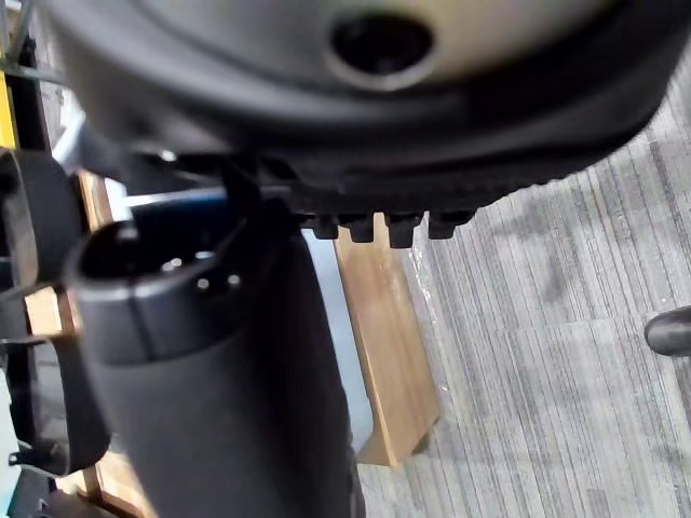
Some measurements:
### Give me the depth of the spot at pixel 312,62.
4.3 cm.

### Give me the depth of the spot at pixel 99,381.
4.7 cm.

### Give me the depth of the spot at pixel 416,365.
78.2 cm.

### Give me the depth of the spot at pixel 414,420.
74.0 cm.

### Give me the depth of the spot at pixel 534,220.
61.2 cm.

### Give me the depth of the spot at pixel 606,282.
56.7 cm.

